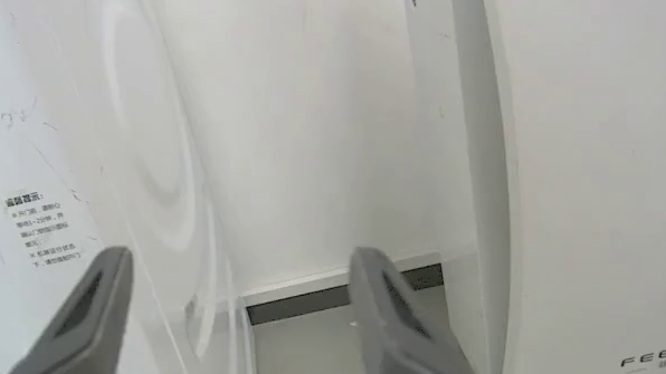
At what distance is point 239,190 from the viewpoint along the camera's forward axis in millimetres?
863

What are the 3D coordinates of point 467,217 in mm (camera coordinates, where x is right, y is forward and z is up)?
(137, 604, -32)

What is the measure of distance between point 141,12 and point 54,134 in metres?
0.393

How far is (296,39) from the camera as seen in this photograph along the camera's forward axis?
792mm

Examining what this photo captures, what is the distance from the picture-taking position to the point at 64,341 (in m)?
0.078

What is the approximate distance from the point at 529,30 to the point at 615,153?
0.135m

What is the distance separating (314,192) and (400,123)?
165 millimetres

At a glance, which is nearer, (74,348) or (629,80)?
(74,348)

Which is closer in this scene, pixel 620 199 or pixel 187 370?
pixel 187 370

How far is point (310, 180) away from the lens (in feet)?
2.861

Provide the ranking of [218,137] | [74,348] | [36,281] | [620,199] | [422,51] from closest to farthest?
[74,348] → [36,281] → [620,199] → [422,51] → [218,137]

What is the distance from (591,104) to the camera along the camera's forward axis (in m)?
0.488

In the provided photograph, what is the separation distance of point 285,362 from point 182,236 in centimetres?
41.0

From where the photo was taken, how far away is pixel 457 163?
58.9cm

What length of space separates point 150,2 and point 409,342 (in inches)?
28.41

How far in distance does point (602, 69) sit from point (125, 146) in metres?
0.378

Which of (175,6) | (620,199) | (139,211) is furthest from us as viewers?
(175,6)

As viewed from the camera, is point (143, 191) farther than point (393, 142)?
No

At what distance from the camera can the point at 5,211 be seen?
0.935 ft

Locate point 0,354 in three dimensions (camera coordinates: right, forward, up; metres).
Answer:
(-0.230, 0.339, -0.116)

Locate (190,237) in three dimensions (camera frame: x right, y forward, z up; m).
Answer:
(-0.153, 0.575, -0.053)

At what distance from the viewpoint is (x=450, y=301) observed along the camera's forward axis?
774mm

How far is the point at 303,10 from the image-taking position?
0.779 meters
